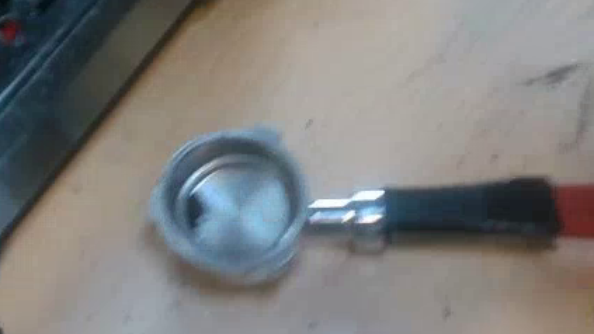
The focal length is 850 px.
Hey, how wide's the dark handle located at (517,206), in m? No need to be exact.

0.02 m

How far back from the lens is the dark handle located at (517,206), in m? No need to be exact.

0.34 m

